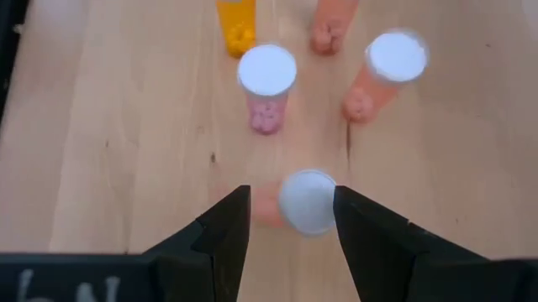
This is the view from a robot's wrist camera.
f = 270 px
Would you say the white cap seen at [307, 191] or the orange bottle seen at [337, 22] is closer to the gripper's fingertips?
=> white cap
For the orange bottle seen at [337, 22] to reach the location of the pink bottle seen at [267, 67], what distances along the camera's left/right, up/down and forward/back are needed? Measure in mm. Positive means left and down and forward.
=> [43, 43, -48]
